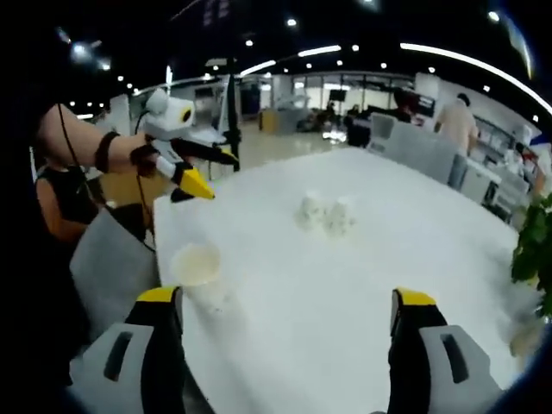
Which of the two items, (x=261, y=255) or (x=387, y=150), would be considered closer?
(x=261, y=255)

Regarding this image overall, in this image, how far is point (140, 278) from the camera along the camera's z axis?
25.8 centimetres

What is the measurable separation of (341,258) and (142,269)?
1.379 ft

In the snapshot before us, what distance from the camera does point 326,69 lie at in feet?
13.38

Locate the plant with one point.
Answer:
[535,241]

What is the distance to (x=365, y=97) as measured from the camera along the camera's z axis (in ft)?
13.72

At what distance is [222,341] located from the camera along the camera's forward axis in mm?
205

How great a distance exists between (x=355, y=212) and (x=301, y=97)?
17.563 feet

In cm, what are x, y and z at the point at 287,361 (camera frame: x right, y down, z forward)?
(0.3, 20.7, 18.5)

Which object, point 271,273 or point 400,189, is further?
point 400,189

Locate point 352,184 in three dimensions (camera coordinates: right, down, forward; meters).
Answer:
(0.248, -0.096, 0.646)

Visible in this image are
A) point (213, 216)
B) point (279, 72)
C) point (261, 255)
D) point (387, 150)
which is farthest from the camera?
point (279, 72)

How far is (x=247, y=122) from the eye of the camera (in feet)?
16.61

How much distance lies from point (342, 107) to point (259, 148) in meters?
2.77

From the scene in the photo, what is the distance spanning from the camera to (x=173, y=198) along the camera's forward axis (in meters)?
0.54

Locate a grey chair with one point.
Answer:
[109, 267]

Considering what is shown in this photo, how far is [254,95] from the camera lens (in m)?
4.67

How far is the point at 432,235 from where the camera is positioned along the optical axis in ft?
1.30

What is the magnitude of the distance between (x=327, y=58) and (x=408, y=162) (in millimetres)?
4909
